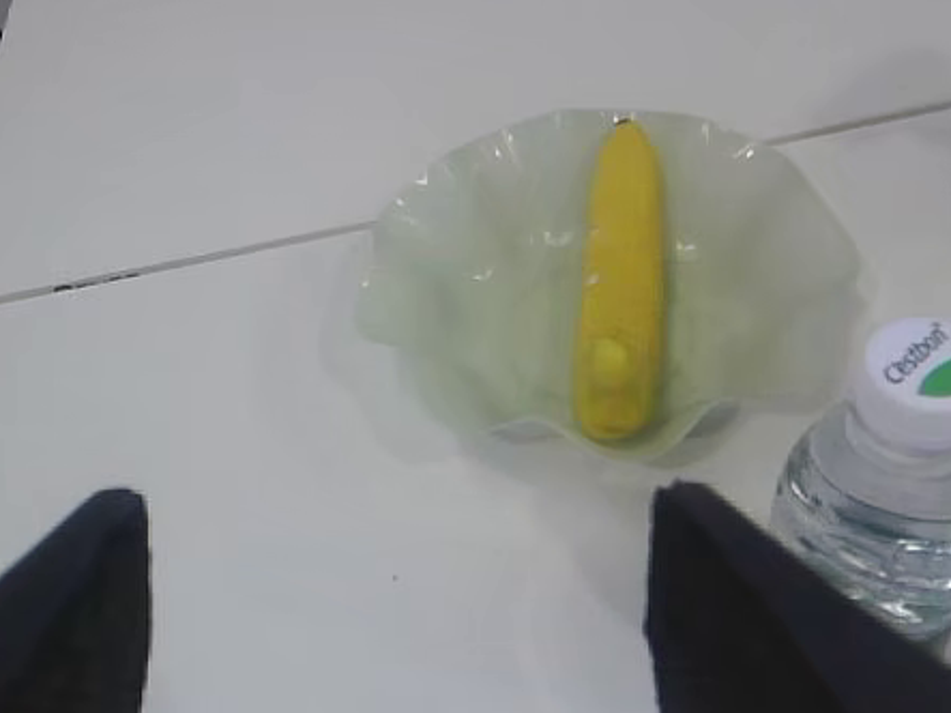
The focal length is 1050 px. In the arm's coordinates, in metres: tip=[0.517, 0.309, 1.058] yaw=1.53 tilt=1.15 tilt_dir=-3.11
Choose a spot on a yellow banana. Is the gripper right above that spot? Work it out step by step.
Yellow banana: at (623, 286)
Spot straight below the gripper: below the image
Gap right in the image ≈ 0.071 m
Gap up in the image ≈ 0.276 m
Image right, in the arm's axes = (cos(yaw), sin(yaw)) = (cos(1.53), sin(1.53)) = (0.041, 0.999)
Image up, in the arm's axes = (-sin(yaw), cos(yaw)) = (-0.999, 0.041)
Move = gap right · image right + gap up · image up = 0.071 · (0.041, 0.999) + 0.276 · (-0.999, 0.041) = (-0.273, 0.082) m
Goal = tip + move = (0.517, 0.309) + (-0.273, 0.082) = (0.244, 0.391) m
Length of the move = √((-0.273)² + 0.082²) = 0.285 m
Lined up (within 0.02 m)? 0.285 ≥ 0.02, so no
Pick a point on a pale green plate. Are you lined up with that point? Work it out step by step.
Pale green plate: at (443, 299)
Spot straight below the gripper: below the image
Gap right in the image ≈ -0.012 m
Gap up in the image ≈ 0.304 m
Image right, in the arm's axes = (cos(yaw), sin(yaw)) = (cos(1.53), sin(1.53)) = (0.041, 0.999)
Image up, in the arm's axes = (-sin(yaw), cos(yaw)) = (-0.999, 0.041)
Move = gap right · image right + gap up · image up = -0.012 · (0.041, 0.999) + 0.304 · (-0.999, 0.041) = (-0.304, 0.000) m
Goal = tip + move = (0.517, 0.309) + (-0.304, 0.000) = (0.213, 0.309) m
Length of the move = √((-0.304)² + 0.000²) = 0.304 m
Lined up (within 0.02 m)? 0.304 ≥ 0.02, so no
